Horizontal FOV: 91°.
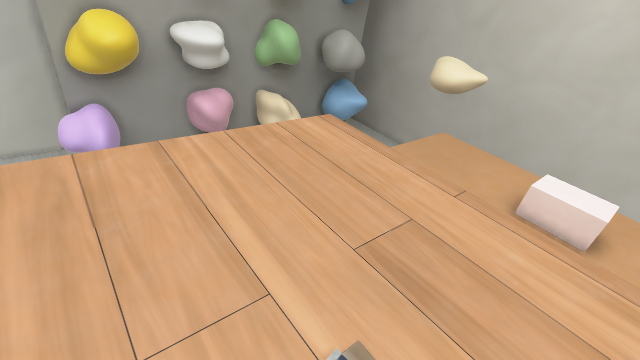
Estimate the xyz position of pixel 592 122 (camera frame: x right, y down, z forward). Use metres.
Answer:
(1.410, -0.298, 1.622)

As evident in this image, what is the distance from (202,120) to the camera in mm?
1650

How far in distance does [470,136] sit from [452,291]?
1.99 meters

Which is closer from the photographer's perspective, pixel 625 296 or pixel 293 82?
pixel 625 296

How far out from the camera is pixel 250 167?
0.56 meters

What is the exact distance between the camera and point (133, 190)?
1.505 ft

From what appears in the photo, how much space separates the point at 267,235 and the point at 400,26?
2366 millimetres

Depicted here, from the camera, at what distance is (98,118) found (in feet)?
4.22

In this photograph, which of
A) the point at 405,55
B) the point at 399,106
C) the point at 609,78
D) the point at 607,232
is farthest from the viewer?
the point at 399,106

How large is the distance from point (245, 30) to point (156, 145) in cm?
127.7

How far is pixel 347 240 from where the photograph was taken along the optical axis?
0.43 meters

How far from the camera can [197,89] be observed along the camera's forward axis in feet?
5.34

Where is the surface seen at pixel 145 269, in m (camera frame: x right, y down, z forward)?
(-0.193, 0.099, 0.347)

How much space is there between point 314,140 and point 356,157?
0.10m

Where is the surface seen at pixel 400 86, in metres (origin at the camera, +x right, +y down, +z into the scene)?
(0.632, -0.734, 2.461)

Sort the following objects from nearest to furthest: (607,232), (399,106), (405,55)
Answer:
(607,232) < (405,55) < (399,106)

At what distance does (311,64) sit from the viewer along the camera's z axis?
6.569 ft

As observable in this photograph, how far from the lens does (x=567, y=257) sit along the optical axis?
47.1cm

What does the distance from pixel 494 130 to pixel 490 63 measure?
0.41m

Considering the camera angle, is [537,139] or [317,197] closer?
[317,197]

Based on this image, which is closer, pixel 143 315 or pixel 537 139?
pixel 143 315

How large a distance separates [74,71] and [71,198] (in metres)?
1.18

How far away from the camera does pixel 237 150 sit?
603mm
